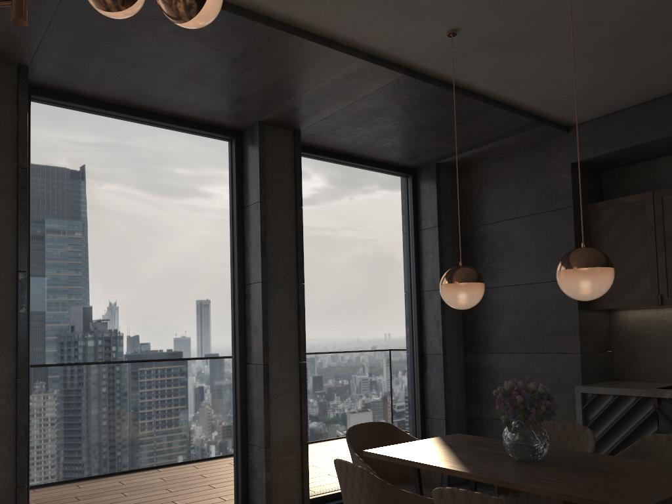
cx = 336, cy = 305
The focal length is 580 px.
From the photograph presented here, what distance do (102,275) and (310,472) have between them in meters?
2.25

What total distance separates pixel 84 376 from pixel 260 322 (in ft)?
4.02

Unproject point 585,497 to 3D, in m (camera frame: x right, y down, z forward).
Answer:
(0.91, 0.71, 2.13)

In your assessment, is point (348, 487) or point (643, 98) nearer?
point (348, 487)

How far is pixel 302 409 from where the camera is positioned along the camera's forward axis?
438cm

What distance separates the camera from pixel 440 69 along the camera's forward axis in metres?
3.67

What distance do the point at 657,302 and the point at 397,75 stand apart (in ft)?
8.35

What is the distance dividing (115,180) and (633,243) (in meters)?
3.84

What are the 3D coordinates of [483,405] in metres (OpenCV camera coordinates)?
(1.37, 0.94, 5.40)

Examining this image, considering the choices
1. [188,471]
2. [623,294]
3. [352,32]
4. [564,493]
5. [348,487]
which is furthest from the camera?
[623,294]

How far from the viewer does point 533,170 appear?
5.01m

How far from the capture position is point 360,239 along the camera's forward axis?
17.2ft

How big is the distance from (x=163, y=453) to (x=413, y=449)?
6.10 ft

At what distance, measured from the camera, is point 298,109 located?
4111 mm

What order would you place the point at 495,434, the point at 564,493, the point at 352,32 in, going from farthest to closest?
the point at 495,434 → the point at 352,32 → the point at 564,493

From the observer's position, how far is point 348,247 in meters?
5.15

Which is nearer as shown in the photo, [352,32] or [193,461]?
[352,32]

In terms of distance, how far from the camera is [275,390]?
4282mm

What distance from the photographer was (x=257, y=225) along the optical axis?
429 centimetres

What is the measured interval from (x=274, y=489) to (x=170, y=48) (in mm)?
2987

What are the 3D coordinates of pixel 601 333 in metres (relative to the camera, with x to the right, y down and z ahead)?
(2.23, 0.23, 4.86)

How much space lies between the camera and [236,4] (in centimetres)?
289

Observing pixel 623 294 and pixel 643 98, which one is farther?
pixel 623 294
